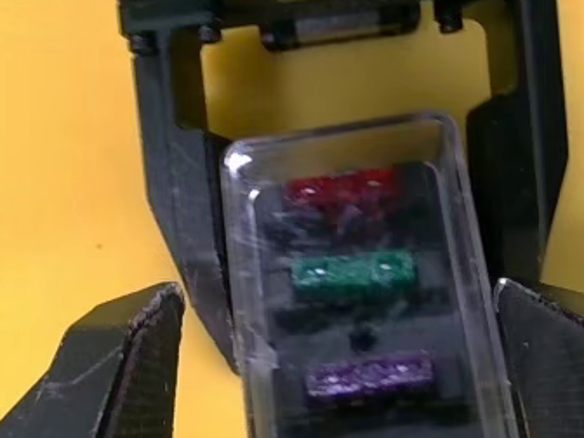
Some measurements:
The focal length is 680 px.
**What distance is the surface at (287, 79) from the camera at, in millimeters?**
167

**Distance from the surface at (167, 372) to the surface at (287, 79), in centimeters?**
9.4

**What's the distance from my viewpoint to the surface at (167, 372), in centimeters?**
9.3

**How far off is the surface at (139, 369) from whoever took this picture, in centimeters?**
7.5

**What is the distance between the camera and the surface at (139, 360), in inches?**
3.0

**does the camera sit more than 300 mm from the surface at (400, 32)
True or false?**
false

